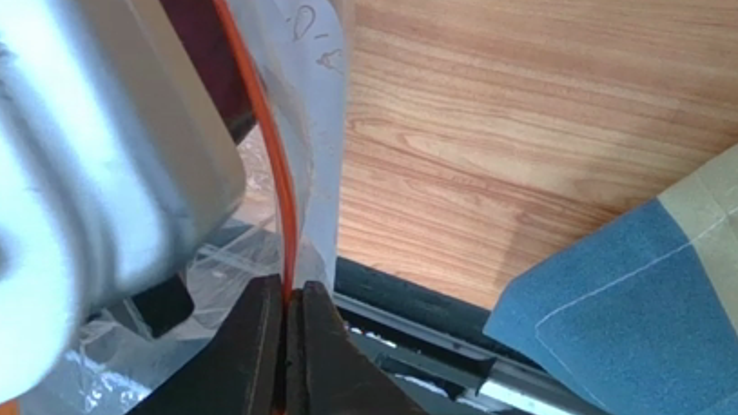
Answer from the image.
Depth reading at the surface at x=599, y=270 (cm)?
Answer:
28.2
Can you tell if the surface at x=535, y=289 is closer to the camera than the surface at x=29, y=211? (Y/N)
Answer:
N.
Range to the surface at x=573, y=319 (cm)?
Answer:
28.7
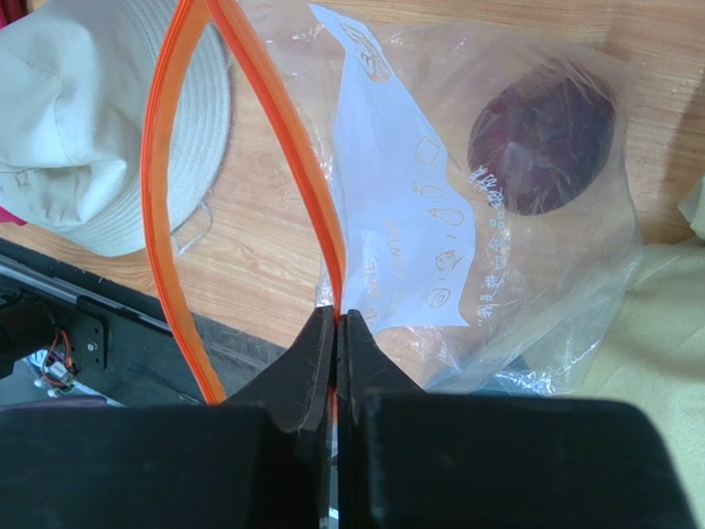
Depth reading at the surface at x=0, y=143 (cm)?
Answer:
35.7
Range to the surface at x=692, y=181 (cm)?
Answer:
29.7
